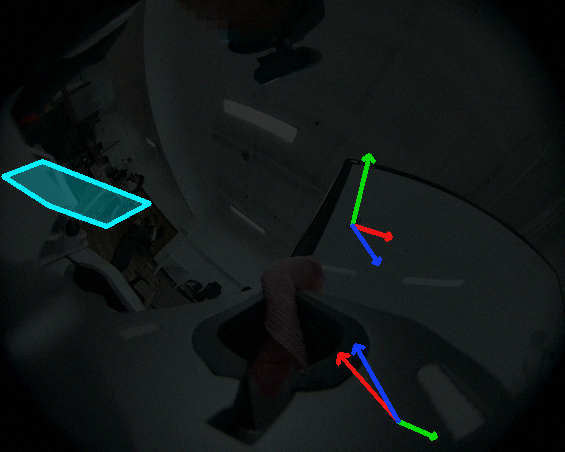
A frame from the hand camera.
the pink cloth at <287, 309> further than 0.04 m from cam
yes
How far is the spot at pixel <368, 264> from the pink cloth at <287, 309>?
0.10 m
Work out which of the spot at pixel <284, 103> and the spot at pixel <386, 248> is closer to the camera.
the spot at pixel <386, 248>
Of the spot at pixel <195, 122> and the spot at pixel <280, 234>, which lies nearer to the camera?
the spot at pixel <195, 122>
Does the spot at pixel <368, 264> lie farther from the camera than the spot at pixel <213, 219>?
no
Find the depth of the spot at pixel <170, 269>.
3.49 m
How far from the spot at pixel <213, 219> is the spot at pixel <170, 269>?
2.27 m
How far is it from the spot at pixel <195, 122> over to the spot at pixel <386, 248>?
3.59 m
